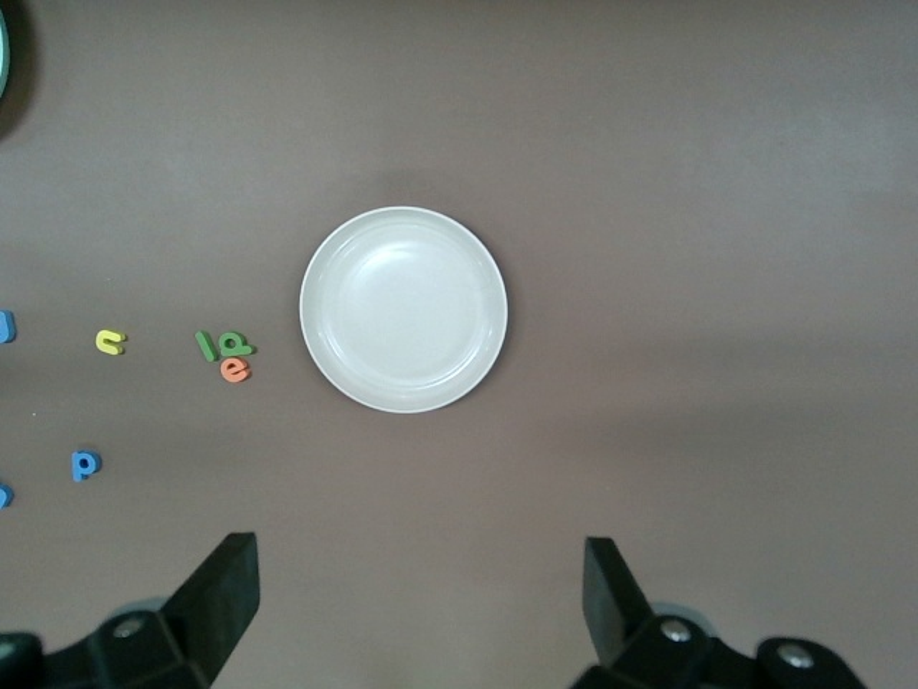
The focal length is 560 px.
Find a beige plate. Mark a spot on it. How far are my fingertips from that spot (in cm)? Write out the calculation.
Where the fingertips would meet: pixel (426, 549), depth ≈ 16.4 cm
Beige plate: pixel (402, 309), depth ≈ 55.1 cm
Ahead = object depth - fingertip depth = 55.1 - 16.4 = 38.7 cm
Right of the fingertips ≈ -4.9 cm
Down from the fingertips ≈ -9.7 cm
Straight-line distance = sqrt(ahead^2 + right^2 + down^2) = sqrt(38.7^2 + (-4.9)^2 + (-9.7)^2) = 40.2 cm
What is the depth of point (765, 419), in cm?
56.8
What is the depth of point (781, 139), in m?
0.513
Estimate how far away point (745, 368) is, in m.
0.557
